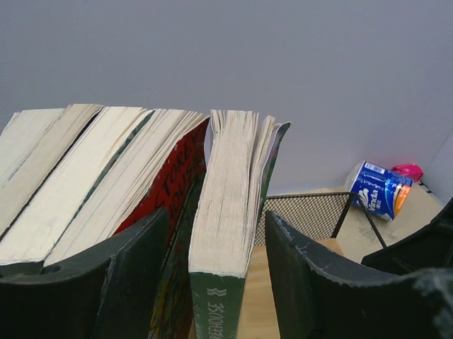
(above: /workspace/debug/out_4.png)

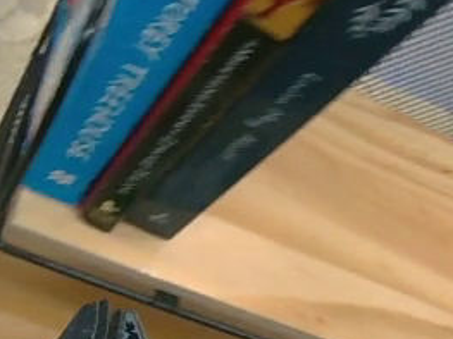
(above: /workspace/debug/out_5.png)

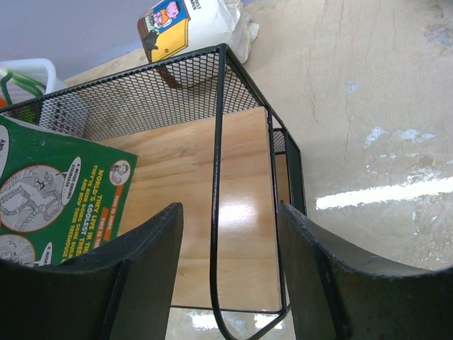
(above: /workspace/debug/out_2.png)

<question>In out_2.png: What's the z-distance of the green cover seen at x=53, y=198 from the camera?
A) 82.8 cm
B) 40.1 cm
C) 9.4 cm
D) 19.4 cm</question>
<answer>D) 19.4 cm</answer>
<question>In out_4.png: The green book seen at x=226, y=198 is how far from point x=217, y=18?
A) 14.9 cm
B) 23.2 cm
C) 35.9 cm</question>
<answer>C) 35.9 cm</answer>
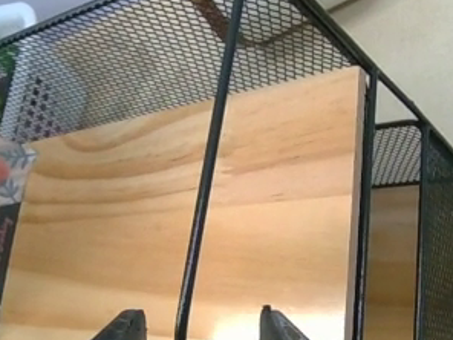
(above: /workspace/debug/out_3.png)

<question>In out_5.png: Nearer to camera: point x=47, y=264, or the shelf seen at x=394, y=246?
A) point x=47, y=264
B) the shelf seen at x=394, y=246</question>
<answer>A) point x=47, y=264</answer>
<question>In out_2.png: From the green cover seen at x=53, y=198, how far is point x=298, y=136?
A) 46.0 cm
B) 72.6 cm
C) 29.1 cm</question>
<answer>C) 29.1 cm</answer>
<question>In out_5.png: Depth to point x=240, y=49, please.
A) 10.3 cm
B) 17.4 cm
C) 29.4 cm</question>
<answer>B) 17.4 cm</answer>
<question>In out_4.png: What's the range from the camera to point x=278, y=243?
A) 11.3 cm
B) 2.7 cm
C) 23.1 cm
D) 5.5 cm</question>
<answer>A) 11.3 cm</answer>
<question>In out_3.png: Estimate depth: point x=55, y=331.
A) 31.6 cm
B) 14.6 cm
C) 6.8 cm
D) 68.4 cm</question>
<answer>A) 31.6 cm</answer>
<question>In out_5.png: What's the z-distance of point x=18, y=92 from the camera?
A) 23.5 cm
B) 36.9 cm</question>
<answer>B) 36.9 cm</answer>
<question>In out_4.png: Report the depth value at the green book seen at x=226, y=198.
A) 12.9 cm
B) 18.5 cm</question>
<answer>A) 12.9 cm</answer>
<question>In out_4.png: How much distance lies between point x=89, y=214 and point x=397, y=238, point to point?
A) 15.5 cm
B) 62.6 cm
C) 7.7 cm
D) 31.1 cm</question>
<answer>B) 62.6 cm</answer>
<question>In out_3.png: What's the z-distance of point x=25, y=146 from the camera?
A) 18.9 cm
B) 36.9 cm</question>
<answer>B) 36.9 cm</answer>
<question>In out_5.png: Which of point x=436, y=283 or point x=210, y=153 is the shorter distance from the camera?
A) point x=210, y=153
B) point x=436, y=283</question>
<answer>A) point x=210, y=153</answer>
